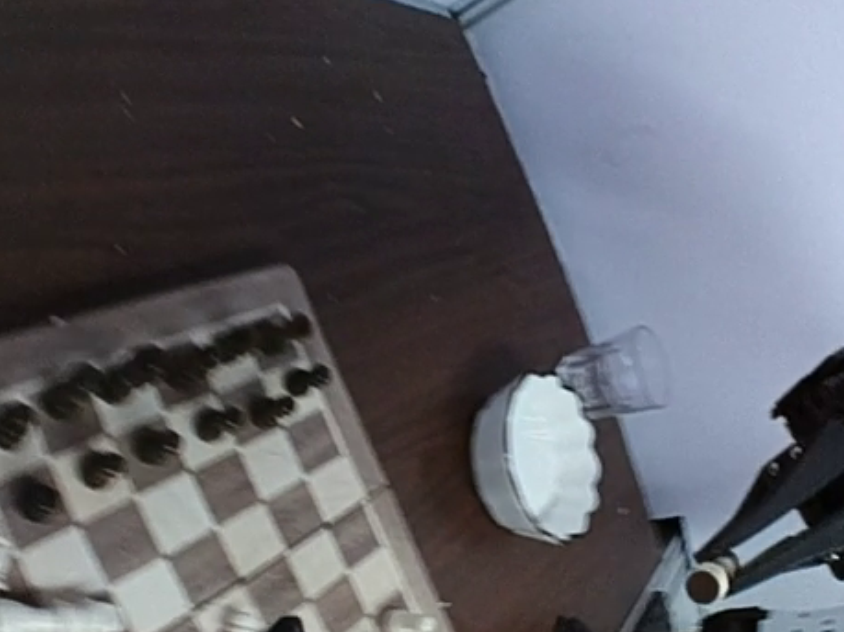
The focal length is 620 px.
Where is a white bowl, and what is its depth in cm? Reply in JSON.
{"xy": [537, 465], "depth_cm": 51.1}
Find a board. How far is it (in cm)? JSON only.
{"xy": [267, 520], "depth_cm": 29.4}
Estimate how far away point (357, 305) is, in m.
0.423
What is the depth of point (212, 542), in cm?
26.8
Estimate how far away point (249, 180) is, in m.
0.383
